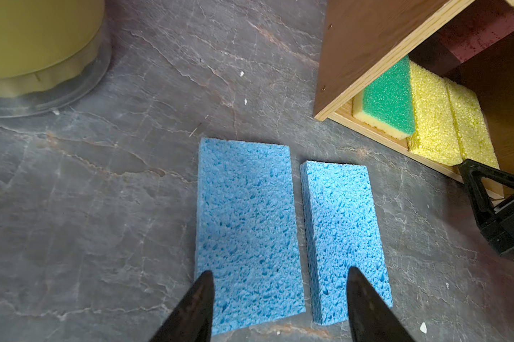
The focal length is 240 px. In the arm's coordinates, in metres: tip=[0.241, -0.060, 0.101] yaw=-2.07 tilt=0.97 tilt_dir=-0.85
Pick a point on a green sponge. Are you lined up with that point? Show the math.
Green sponge: pixel (382, 105)
Going straight down, the gripper lands at: (224, 274)
Error right in the picture: about 0.149 m
Error up in the picture: about 0.146 m
Picture right, in the arm's axes = (cos(yaw), sin(yaw)) = (cos(-2.07), sin(-2.07)) = (-0.479, -0.878)
Picture up, in the arm's axes = (-sin(yaw), cos(yaw)) = (0.878, -0.479)
Move = error right * picture right + error up * picture up = 0.149 * (-0.479, -0.878) + 0.146 * (0.878, -0.479) = (0.057, -0.201) m
Target = tip + move = (0.241, -0.060) + (0.057, -0.201) = (0.298, -0.261) m
Length of the move = sqrt(0.057^2 + (-0.201)^2) = 0.209 m
Lined up (within 0.02 m)? 0.209 >= 0.02, so no
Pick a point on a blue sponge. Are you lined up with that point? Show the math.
Blue sponge: pixel (344, 239)
Going straight down, the gripper lands at: (224, 274)
Error right in the picture: about 0.104 m
Error up in the picture: about 0.022 m
Picture right, in the arm's axes = (cos(yaw), sin(yaw)) = (cos(-2.07), sin(-2.07)) = (-0.479, -0.878)
Picture up, in the arm's axes = (-sin(yaw), cos(yaw)) = (0.878, -0.479)
Move = error right * picture right + error up * picture up = 0.104 * (-0.479, -0.878) + 0.022 * (0.878, -0.479) = (-0.030, -0.102) m
Target = tip + move = (0.241, -0.060) + (-0.030, -0.102) = (0.211, -0.162) m
Length of the move = sqrt((-0.030)^2 + (-0.102)^2) = 0.106 m
Lined up (within 0.02 m)? 0.106 >= 0.02, so no
